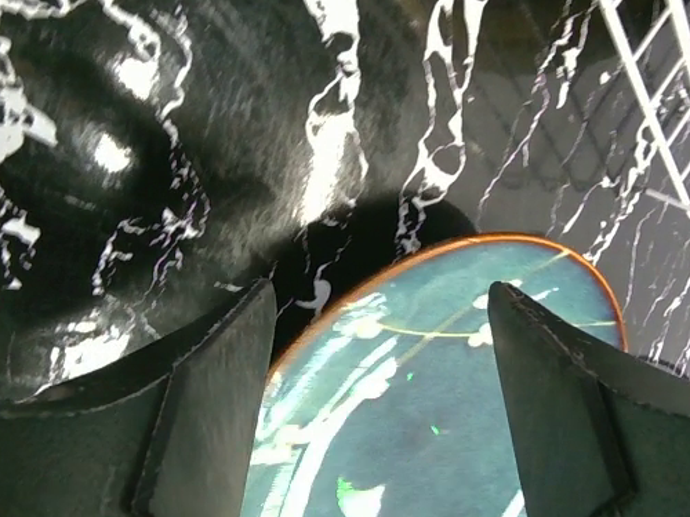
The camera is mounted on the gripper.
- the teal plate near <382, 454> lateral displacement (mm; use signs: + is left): +2
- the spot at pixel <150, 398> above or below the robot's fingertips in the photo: below
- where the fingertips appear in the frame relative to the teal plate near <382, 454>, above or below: above
